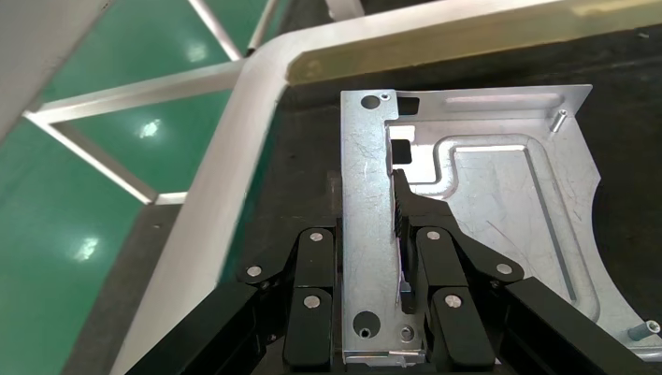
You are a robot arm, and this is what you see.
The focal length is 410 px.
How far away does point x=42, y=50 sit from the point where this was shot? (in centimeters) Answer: 16.0 cm
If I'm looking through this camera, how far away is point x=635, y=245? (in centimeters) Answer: 18.9 cm
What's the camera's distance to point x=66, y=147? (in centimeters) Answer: 82.0 cm
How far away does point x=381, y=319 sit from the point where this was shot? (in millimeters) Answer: 128 mm
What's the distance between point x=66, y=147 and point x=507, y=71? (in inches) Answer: 33.3 in
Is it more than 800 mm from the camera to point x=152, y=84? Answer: No
